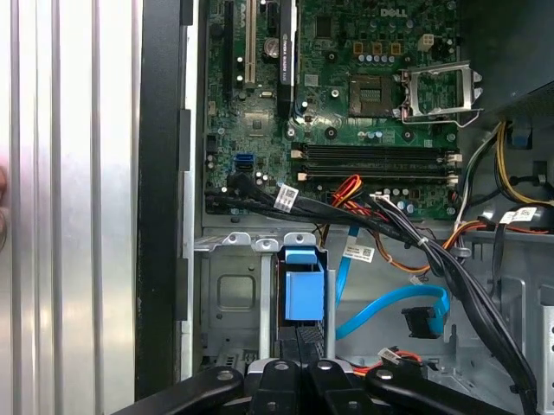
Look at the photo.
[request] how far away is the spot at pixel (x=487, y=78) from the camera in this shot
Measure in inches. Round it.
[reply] 12 inches
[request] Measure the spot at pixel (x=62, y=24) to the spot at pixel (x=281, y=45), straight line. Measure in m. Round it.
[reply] 0.24 meters
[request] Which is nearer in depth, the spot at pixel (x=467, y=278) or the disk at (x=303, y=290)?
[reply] the disk at (x=303, y=290)
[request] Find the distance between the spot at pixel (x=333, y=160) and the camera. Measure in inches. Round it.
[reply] 13 inches
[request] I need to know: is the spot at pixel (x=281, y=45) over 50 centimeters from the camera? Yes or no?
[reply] no
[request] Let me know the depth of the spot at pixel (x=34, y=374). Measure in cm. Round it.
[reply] 34 centimeters
